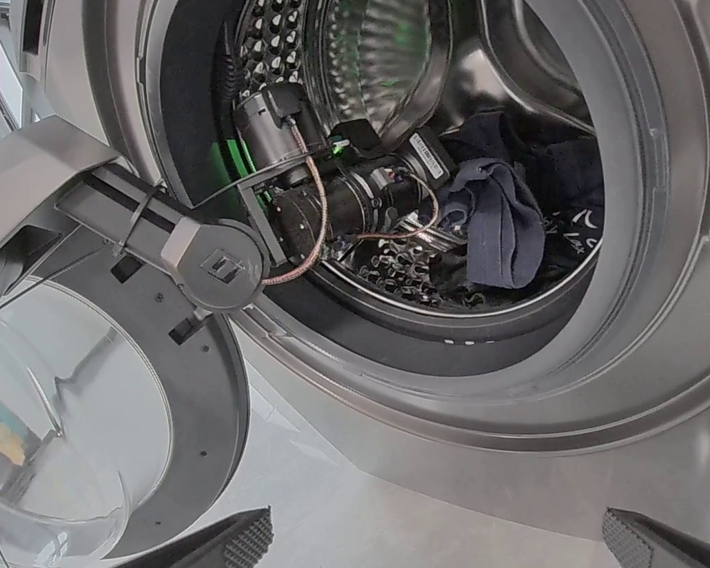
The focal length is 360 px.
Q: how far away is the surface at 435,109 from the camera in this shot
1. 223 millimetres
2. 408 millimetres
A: 2
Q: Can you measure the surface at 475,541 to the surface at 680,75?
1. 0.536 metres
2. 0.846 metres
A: 1
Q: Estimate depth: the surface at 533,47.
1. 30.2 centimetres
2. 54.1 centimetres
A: 1
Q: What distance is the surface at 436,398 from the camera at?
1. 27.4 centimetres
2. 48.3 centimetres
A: 1
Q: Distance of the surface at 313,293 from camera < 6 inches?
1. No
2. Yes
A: 1
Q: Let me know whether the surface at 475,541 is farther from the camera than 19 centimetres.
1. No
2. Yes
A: 2
